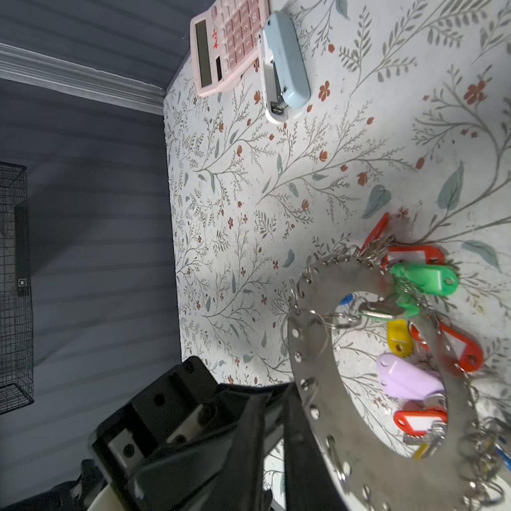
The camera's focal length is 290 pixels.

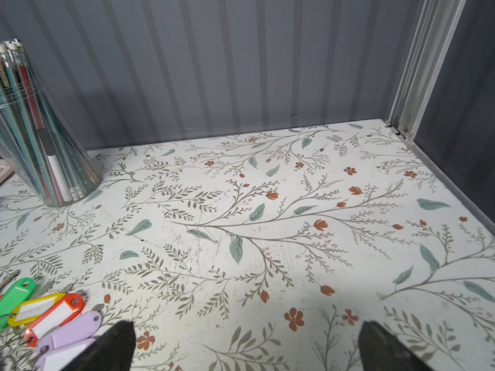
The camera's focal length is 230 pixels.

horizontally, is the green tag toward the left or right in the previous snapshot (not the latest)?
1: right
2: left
1
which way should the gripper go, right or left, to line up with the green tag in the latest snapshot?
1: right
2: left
2
